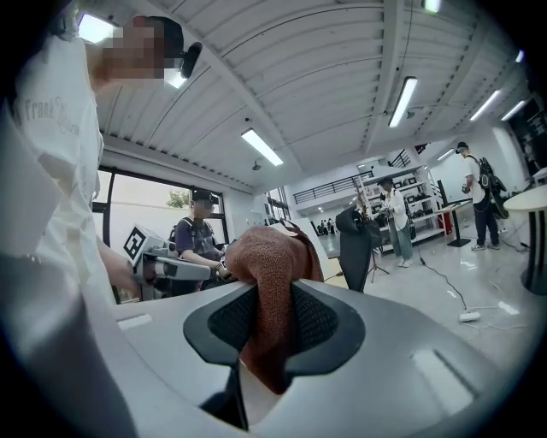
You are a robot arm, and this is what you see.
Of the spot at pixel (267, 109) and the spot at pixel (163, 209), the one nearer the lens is the spot at pixel (267, 109).
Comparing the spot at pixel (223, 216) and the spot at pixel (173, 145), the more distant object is the spot at pixel (223, 216).
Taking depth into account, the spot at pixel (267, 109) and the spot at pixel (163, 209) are 2.63 m apart.
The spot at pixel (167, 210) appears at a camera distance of 2.19 m.
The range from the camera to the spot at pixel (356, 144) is 2.89 m.
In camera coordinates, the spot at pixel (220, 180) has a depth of 3.19 m.
